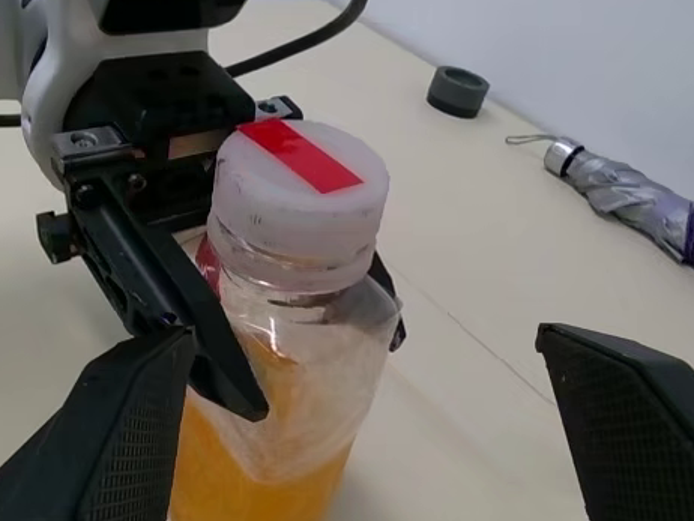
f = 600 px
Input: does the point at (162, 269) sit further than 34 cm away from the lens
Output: No
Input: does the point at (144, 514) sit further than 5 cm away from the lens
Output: Yes
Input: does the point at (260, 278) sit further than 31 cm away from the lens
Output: No
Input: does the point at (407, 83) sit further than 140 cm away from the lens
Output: No
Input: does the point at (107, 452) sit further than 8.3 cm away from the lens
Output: No
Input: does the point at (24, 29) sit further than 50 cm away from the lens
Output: No
